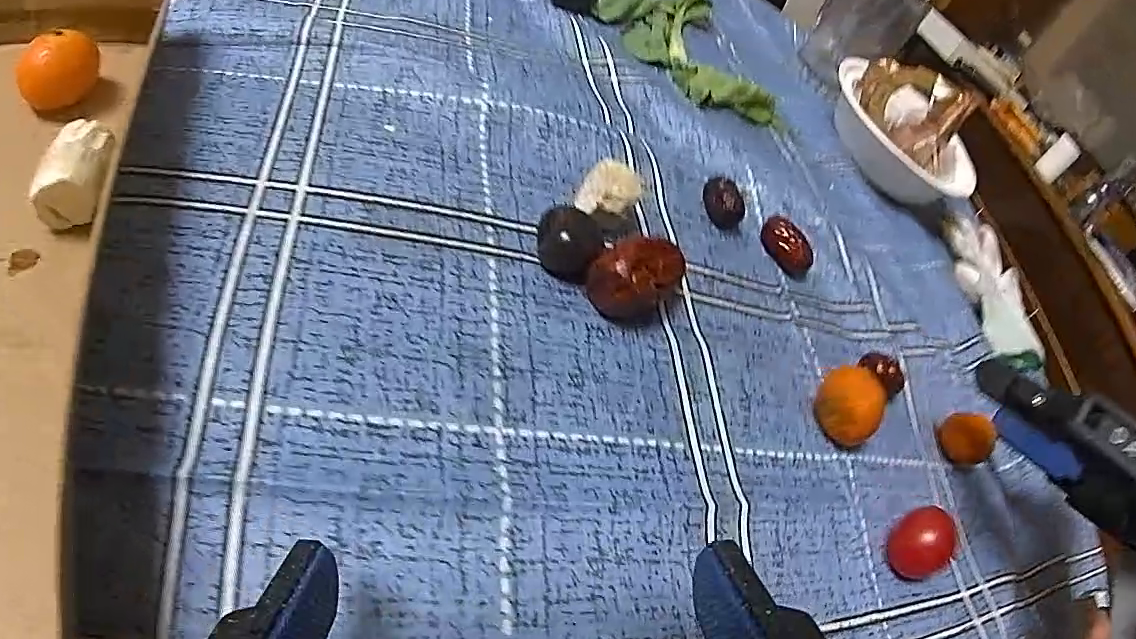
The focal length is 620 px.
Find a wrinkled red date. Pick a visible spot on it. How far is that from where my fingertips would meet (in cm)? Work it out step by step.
Where the fingertips would meet: pixel (515, 546), depth ≈ 13.1 cm
Wrinkled red date: pixel (633, 274), depth ≈ 20.6 cm
Ahead = object depth - fingertip depth = 20.6 - 13.1 = 7.5 cm
Right of the fingertips ≈ 4.0 cm
Down from the fingertips ≈ -7.3 cm
Straight-line distance = sqrt(ahead^2 + right^2 + down^2) = sqrt(7.5^2 + 4.0^2 + (-7.3)^2) = 11.2 cm
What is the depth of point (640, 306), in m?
0.214
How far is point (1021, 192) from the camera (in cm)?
63.5
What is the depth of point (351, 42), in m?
0.253
